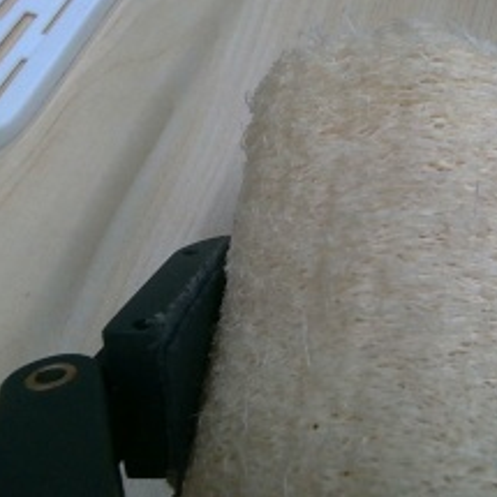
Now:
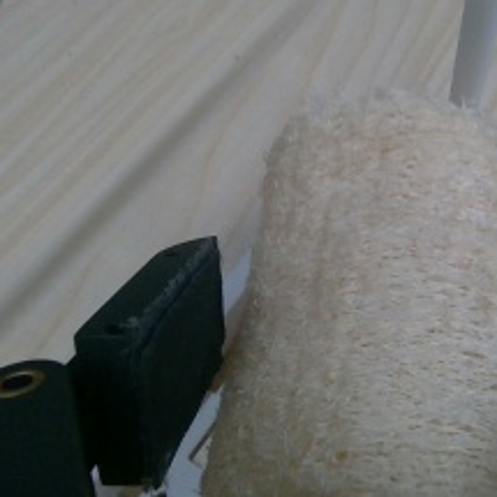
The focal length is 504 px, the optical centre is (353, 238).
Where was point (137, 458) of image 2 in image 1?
on the gripper
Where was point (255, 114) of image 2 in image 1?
out of view
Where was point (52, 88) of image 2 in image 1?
out of view
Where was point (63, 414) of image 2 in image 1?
on the gripper
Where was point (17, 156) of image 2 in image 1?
out of view
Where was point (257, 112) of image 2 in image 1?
out of view
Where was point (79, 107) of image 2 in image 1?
out of view
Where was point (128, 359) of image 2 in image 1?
on the gripper
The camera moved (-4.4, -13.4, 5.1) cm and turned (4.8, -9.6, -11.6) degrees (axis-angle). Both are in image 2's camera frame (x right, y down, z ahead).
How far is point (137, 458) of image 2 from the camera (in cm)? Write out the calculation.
Same point in image 1: it moves with the camera, so can't triangulate
Depth ≈ 6.4 cm
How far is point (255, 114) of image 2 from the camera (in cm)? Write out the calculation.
Same point in image 1: out of view, so can't triangulate
Depth ≈ 17.8 cm
